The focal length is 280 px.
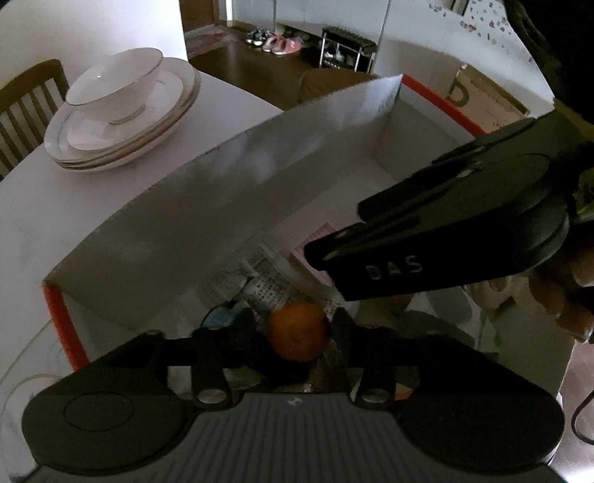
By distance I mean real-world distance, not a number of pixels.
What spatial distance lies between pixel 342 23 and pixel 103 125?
76.32 inches

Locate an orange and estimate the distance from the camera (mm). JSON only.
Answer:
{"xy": [297, 330], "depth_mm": 146}

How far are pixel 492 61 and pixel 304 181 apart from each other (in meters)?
1.60

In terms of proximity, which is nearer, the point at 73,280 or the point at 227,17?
the point at 73,280

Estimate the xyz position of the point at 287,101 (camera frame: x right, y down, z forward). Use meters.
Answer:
(-0.050, -0.876, 1.516)

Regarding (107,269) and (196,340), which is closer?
(196,340)

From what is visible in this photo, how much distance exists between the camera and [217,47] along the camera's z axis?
1867 millimetres

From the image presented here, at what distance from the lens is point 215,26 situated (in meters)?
2.11

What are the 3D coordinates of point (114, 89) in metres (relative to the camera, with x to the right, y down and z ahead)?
(-0.192, -0.167, 0.212)

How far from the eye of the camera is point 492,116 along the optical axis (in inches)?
41.75

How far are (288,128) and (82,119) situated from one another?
279 mm

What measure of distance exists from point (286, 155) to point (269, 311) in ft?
0.33

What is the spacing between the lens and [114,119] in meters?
0.23

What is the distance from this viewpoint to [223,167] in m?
0.14

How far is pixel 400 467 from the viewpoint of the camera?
0.118 feet

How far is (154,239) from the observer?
0.14 meters

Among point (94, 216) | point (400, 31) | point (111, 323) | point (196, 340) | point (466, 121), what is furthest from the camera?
point (400, 31)

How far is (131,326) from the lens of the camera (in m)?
0.17
